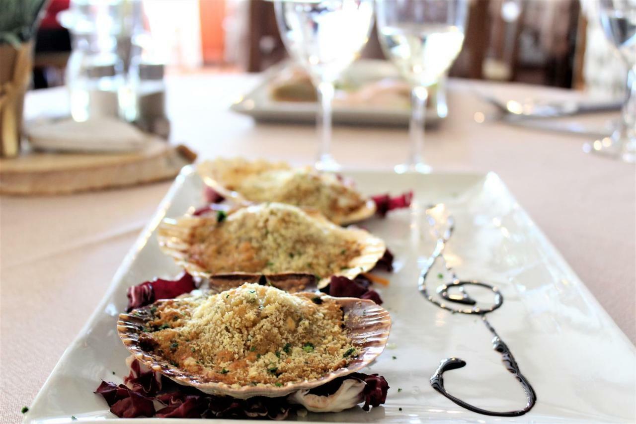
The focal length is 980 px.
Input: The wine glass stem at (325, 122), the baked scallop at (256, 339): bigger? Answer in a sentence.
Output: The larger object between the wine glass stem at (325, 122) and the baked scallop at (256, 339) turns out to be the baked scallop.
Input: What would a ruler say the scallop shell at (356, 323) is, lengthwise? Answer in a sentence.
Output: The true length of the scallop shell at (356, 323), not its pixel size, is 114 mm.
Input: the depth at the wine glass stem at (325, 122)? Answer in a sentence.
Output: By my estimate, the wine glass stem at (325, 122) is 813 mm from the camera.
